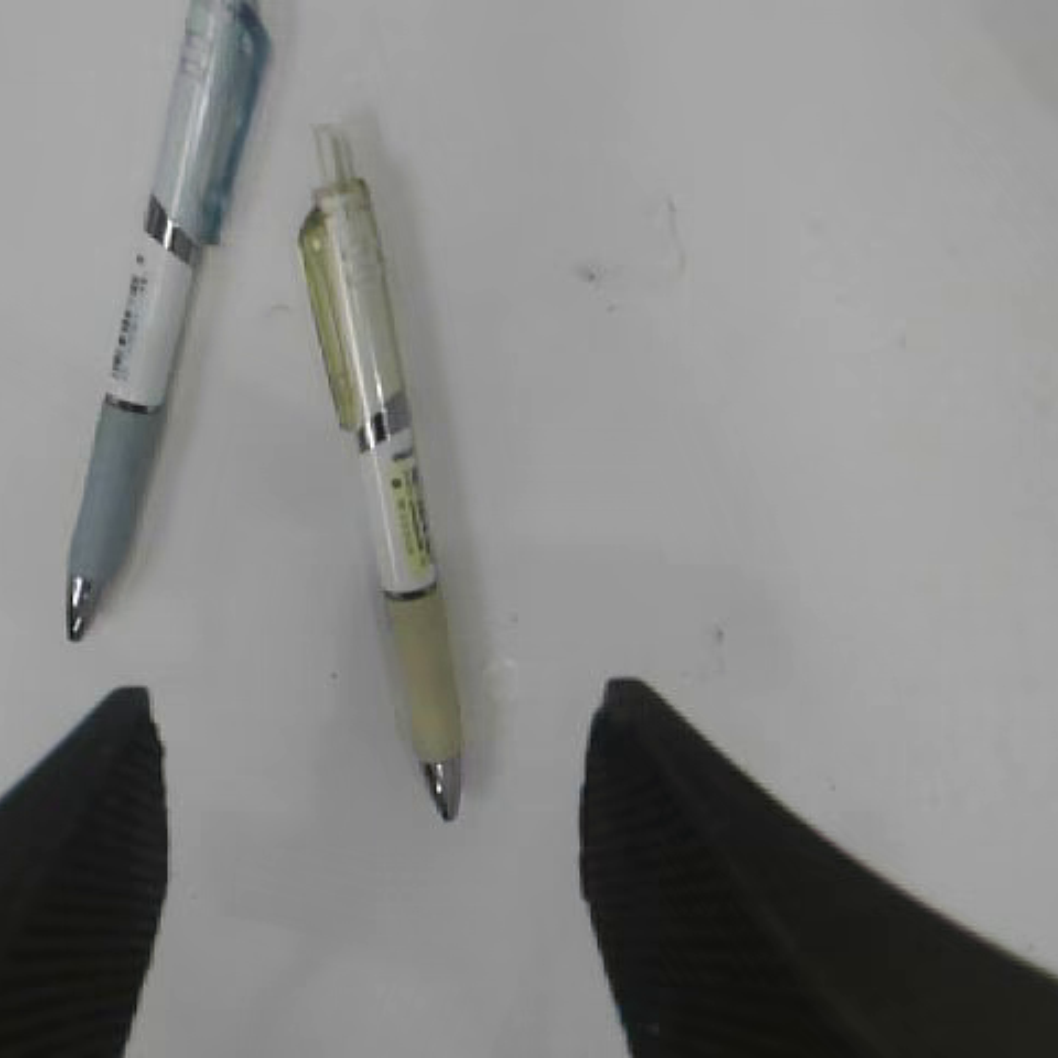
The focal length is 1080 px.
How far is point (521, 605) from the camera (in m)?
0.237
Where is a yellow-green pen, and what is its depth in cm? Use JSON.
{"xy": [380, 468], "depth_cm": 22.4}
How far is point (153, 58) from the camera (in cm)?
21.6
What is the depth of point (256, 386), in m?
0.230
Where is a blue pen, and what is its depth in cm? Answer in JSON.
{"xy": [159, 309], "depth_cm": 21.7}
